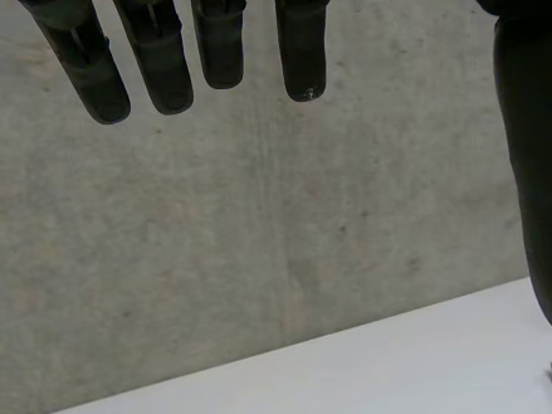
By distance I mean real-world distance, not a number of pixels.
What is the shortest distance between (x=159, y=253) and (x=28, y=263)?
5.65 inches

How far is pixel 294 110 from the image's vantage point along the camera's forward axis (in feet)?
2.158

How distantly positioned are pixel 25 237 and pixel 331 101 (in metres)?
0.409

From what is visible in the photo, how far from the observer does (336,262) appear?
708 millimetres

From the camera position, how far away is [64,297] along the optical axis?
23.36 inches

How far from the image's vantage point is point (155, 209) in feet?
2.017

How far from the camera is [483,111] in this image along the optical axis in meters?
0.760

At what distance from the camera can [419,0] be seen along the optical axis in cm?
69.9

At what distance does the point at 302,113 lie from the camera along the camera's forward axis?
2.172 ft

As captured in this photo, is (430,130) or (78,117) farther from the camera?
(430,130)

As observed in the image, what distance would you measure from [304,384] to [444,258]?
1.065ft

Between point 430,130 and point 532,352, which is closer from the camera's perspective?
point 532,352

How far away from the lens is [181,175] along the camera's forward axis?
2.033 feet

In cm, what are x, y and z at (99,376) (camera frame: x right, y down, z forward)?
(-21.8, 21.1, 61.6)

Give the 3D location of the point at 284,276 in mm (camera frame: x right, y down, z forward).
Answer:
(13, 96, 683)

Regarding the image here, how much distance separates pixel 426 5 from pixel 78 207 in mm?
539

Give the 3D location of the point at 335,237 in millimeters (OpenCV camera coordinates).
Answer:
(85, 43, 702)

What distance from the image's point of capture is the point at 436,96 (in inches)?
28.69

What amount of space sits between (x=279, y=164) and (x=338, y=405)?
0.312 m

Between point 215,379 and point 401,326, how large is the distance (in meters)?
0.280
